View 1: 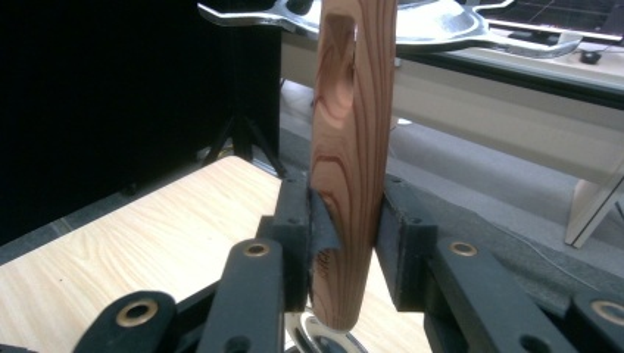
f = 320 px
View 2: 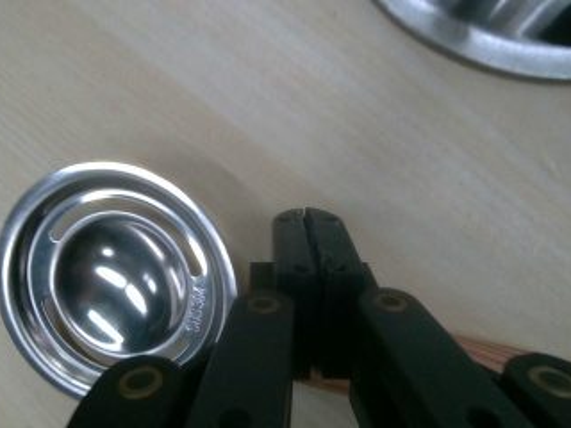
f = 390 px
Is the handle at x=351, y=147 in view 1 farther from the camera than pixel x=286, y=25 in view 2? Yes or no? no
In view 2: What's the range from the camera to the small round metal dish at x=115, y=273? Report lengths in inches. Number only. 4.6
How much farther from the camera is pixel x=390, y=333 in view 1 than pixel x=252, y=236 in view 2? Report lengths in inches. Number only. 11.8
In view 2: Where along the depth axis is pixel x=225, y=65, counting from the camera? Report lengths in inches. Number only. 4.8
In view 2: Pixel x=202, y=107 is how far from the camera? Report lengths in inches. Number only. 4.8
